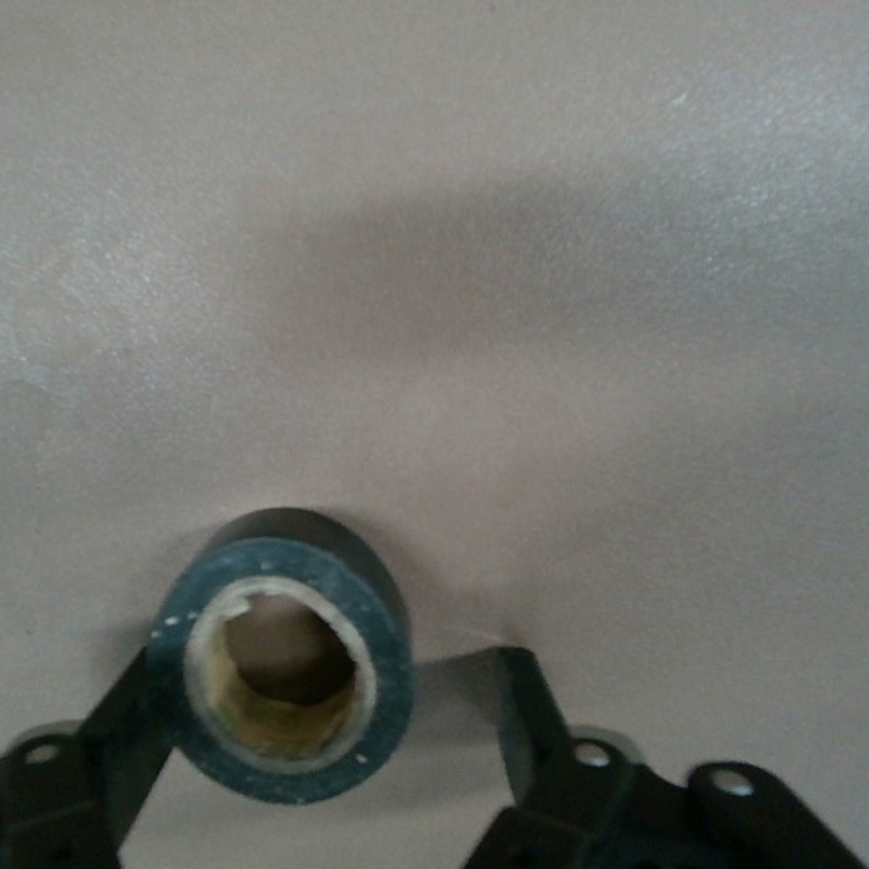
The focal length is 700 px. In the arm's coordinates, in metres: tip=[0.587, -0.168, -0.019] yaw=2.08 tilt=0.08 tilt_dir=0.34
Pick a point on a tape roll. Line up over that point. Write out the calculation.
Tape roll: pixel (294, 741)
Where the gripper would land: (338, 707)
Gap right in the image: about -0.005 m
Gap up in the image: about 0.009 m, ignoring height (the point only appears below the landing spot because of the viewpoint)
Image right, in the arm's axes = (cos(yaw), sin(yaw)) = (cos(2.08), sin(2.08)) = (-0.487, 0.873)
Image up, in the arm's axes = (-sin(yaw), cos(yaw)) = (-0.873, -0.487)
Move = gap right * image right + gap up * image up = -0.005 * (-0.487, 0.873) + 0.009 * (-0.873, -0.487) = (-0.005, -0.009) m
Target = tip + move = (0.587, -0.168) + (-0.005, -0.009) = (0.582, -0.177) m
Length of the move = sqrt((-0.005)^2 + (-0.009)^2) = 0.010 m
Lined up before moving (within 0.02 m)? 0.010 < 0.02, so yes
